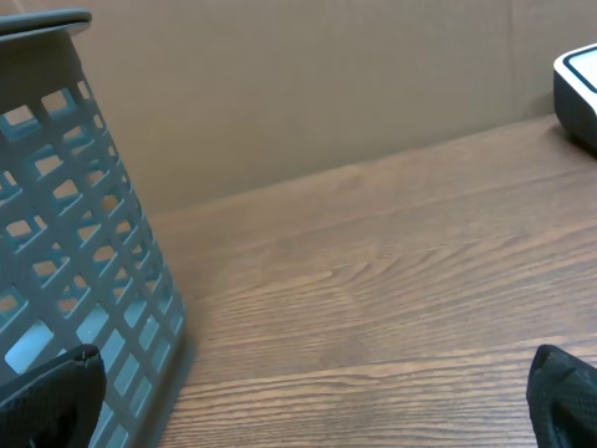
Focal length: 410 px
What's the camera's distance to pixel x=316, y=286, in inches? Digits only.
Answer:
15.5
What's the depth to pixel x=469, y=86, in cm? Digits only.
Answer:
54.5
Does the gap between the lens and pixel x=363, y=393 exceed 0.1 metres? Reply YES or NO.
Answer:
YES
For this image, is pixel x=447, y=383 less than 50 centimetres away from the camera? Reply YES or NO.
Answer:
YES
